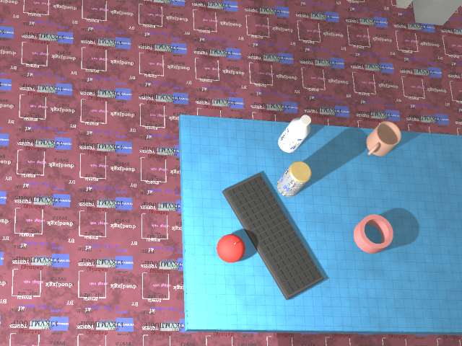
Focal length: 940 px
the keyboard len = 1.2 feet
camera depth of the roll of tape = 9.1 feet
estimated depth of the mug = 9.6 feet
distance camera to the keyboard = 8.8 feet
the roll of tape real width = 0.4 feet
